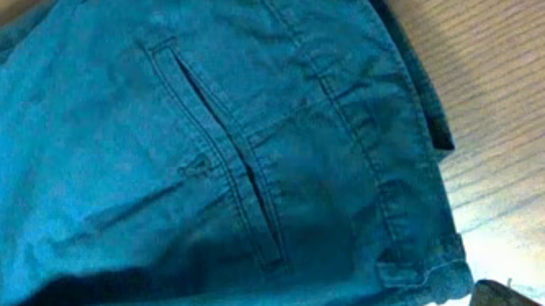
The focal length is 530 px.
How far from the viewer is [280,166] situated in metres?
0.312

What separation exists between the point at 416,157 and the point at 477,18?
0.080m

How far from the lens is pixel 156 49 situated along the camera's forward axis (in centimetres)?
30.5

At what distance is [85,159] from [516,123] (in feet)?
0.821

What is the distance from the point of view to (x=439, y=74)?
0.302 meters

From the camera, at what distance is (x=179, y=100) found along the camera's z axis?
1.019ft

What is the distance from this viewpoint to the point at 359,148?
300mm

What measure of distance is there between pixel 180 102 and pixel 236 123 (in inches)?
1.40

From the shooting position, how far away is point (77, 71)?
1.032 feet

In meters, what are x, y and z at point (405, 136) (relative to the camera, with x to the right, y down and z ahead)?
(0.068, -0.009, 0.292)

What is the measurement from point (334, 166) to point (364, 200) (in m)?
0.024

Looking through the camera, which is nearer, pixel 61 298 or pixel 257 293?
pixel 257 293

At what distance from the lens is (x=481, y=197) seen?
12.56 inches

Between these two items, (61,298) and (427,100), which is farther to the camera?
(61,298)

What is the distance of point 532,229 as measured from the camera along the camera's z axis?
322 millimetres

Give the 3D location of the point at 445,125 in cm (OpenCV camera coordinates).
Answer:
(9.3, -1.6, 30.4)

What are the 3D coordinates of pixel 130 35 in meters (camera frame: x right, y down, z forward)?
(-0.085, -0.070, 0.305)

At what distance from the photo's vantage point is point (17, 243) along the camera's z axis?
0.347 m

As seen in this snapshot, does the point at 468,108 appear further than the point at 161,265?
No

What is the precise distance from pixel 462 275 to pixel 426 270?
2.0cm

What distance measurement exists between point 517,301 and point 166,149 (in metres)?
0.254

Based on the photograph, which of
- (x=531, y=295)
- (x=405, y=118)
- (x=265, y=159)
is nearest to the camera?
(x=405, y=118)

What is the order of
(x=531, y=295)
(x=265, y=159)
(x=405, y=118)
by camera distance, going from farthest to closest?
(x=531, y=295)
(x=265, y=159)
(x=405, y=118)
